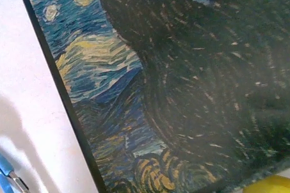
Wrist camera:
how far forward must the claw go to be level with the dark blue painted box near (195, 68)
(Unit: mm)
12

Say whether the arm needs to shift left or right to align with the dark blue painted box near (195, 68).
right

